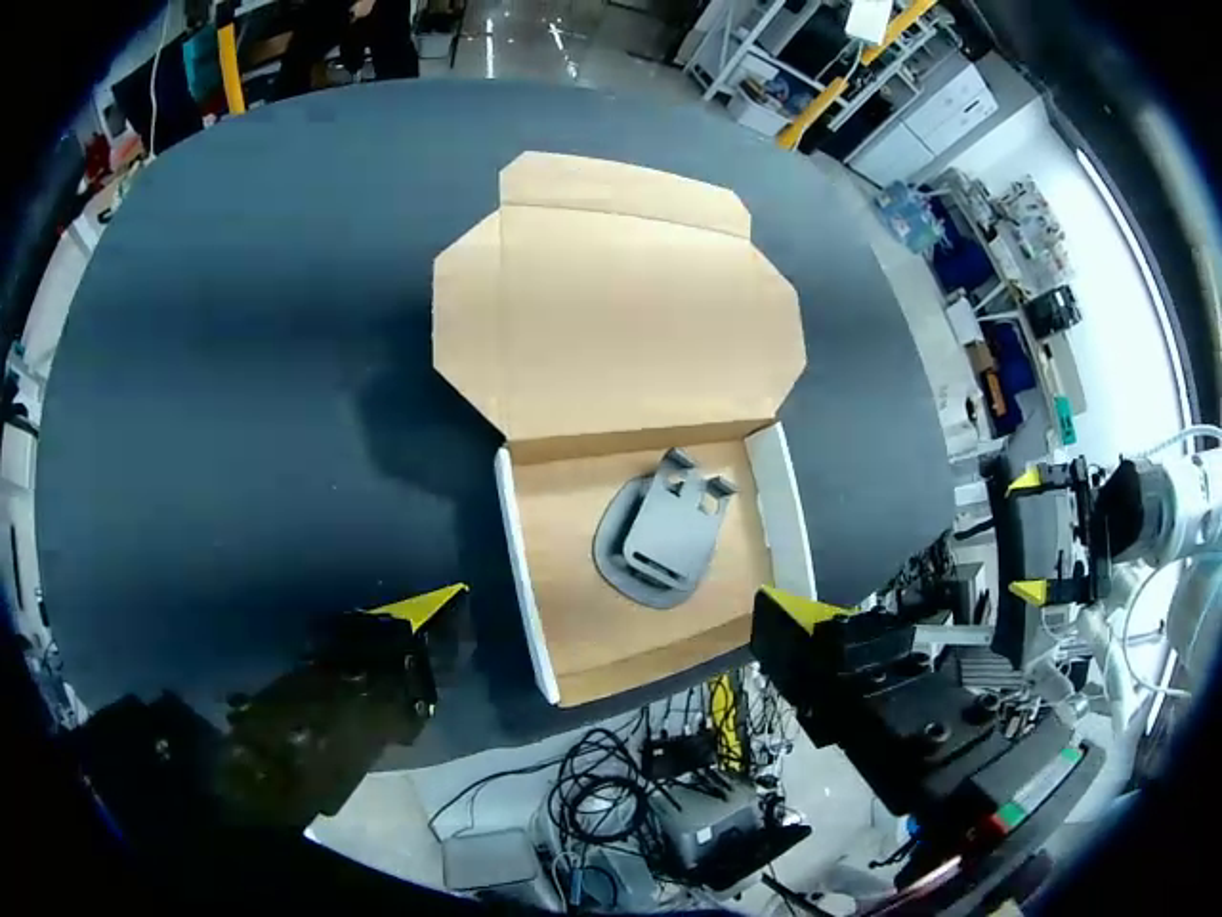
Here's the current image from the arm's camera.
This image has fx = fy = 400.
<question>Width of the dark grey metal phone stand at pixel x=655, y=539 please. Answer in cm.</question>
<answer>7.4 cm</answer>
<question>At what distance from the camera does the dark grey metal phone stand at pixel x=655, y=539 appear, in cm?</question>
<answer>24.1 cm</answer>
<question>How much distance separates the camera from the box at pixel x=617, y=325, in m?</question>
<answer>0.225 m</answer>
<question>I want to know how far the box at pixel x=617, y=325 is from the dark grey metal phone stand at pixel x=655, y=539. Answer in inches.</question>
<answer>5.1 in</answer>
